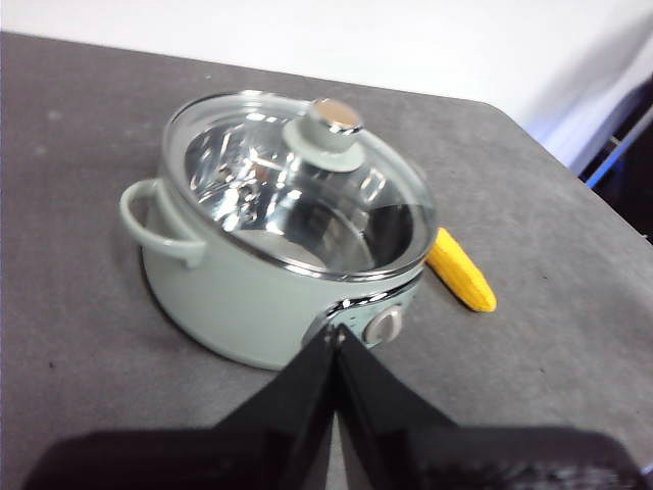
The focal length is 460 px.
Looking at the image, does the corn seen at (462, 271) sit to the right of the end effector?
yes

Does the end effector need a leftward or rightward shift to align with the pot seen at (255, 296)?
left

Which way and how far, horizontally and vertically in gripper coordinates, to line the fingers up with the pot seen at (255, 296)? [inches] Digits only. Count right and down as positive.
[-2.1, 2.9]

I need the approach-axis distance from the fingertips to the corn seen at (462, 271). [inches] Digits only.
15.3

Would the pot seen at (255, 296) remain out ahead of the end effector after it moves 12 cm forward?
yes

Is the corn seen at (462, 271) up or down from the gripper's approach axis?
down

